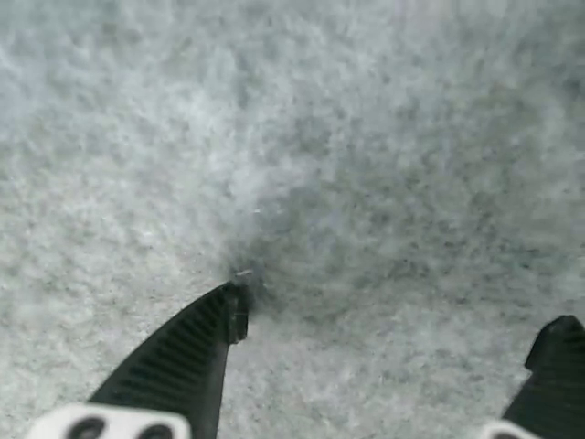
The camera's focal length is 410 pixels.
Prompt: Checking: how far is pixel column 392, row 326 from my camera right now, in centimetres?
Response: 12.5

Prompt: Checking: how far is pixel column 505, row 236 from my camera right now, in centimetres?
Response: 11.0

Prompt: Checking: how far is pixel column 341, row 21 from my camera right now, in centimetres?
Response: 9.1

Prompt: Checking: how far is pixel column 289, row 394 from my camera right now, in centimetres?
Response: 14.1

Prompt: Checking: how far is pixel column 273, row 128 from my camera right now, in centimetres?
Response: 10.4

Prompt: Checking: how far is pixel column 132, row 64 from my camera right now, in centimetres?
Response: 10.1

